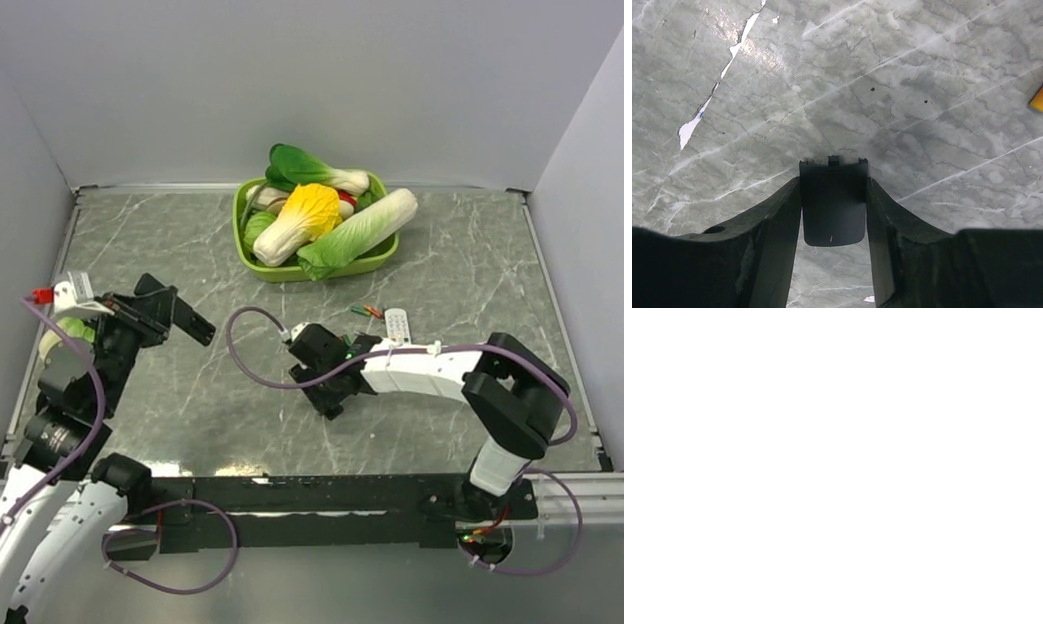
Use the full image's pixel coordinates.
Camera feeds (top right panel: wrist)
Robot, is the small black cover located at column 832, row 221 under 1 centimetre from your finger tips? no
